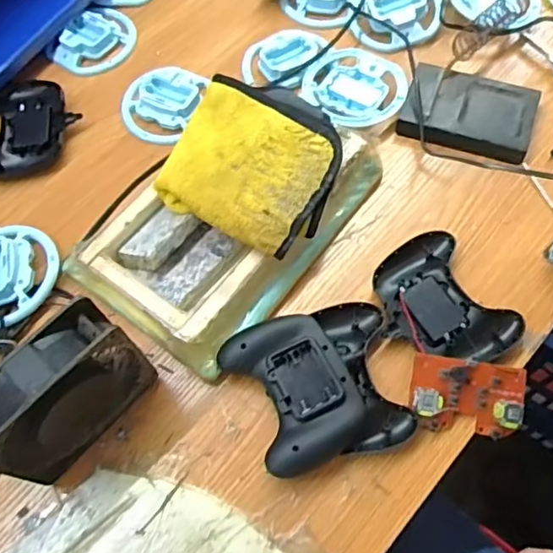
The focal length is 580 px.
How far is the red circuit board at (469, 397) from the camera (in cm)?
45.9
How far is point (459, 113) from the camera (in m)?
0.58
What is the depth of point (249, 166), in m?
0.50
